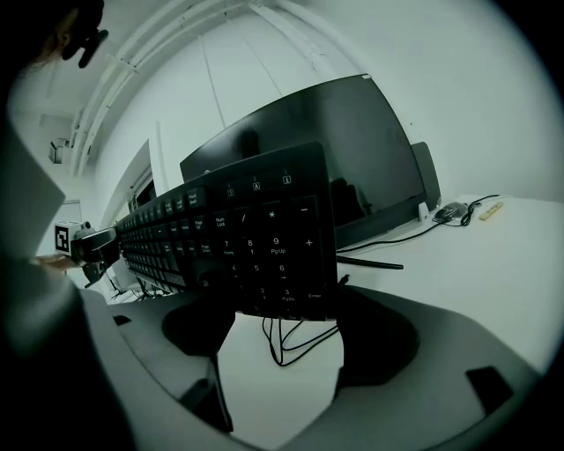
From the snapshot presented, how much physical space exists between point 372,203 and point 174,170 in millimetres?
916

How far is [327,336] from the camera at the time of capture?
167mm

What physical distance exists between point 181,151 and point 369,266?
3.173 ft

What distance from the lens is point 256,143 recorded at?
0.296 meters

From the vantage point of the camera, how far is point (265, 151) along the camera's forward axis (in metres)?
0.296

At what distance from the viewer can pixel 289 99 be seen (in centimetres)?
26.1

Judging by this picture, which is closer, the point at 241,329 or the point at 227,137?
the point at 241,329

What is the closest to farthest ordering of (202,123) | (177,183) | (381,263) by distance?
1. (381,263)
2. (202,123)
3. (177,183)

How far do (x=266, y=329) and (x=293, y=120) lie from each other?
452 millimetres

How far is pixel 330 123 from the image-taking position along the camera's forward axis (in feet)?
0.839

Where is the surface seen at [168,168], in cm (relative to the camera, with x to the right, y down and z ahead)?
(-67.1, -31.5, 61.3)

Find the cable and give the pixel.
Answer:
(283, 340)

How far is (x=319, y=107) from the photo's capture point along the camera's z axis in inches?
9.94

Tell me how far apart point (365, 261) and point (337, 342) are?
0.650 ft

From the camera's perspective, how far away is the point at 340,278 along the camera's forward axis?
287 mm

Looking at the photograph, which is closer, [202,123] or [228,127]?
[228,127]

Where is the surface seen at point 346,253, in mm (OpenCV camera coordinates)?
(186, 91, 363)

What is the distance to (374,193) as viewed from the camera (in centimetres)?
26.3
